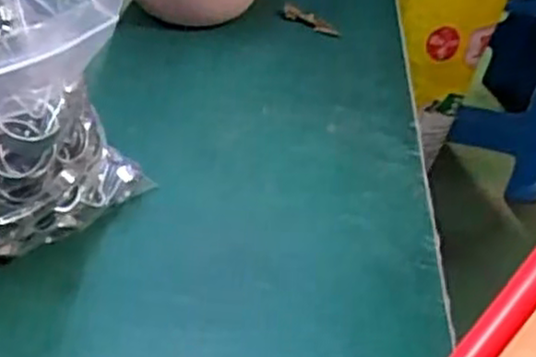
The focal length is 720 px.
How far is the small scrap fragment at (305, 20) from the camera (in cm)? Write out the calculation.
Endpoints: (280, 9), (339, 32)
Real size ~ 5.1 cm
Apparent size = sqrt((339 - 280)**2 + (32 - 9)**2) = 63 px
Depth = focal length * real size / apparent size = 720 * 5.1 / 63 = 58.3 cm
